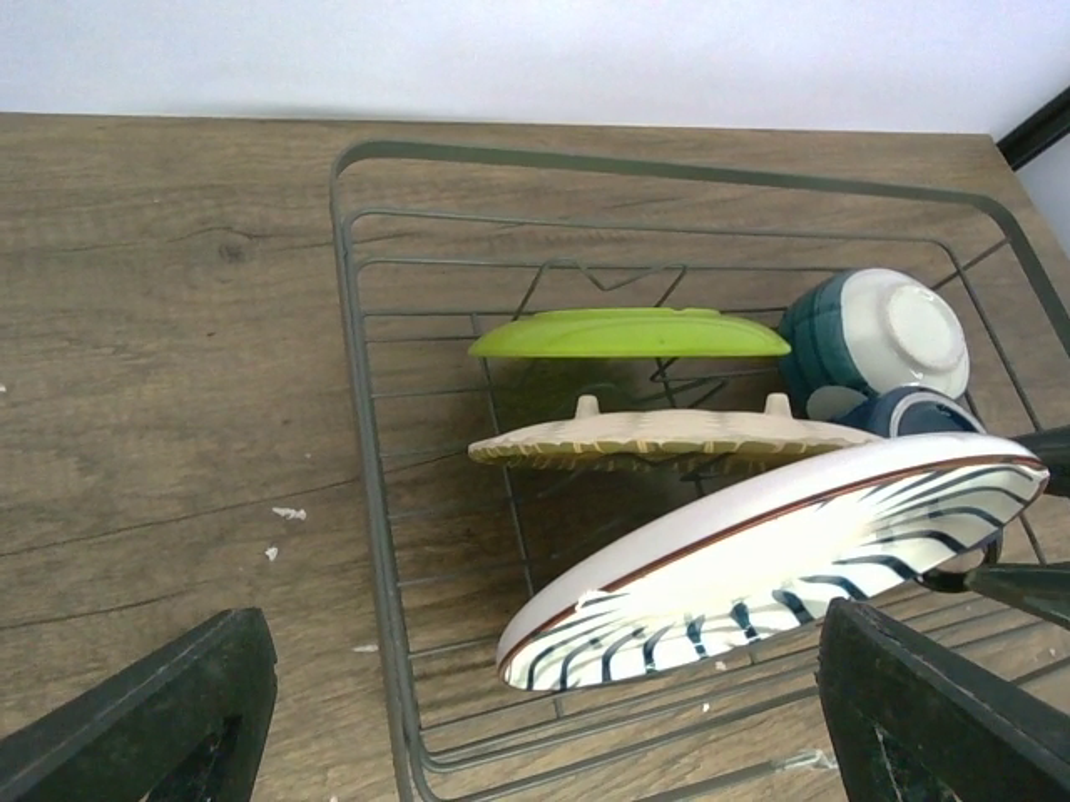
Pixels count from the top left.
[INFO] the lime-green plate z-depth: 10 in
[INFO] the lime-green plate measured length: 5 in
